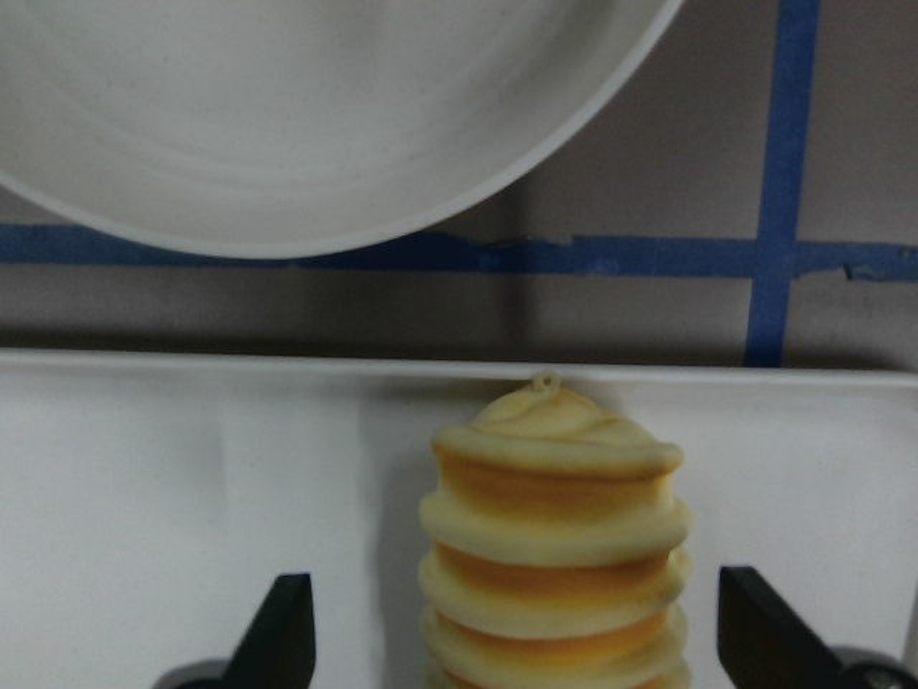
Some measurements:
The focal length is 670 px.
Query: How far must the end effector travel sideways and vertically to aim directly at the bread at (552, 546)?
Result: right 0.7 centimeters, up 1.7 centimeters
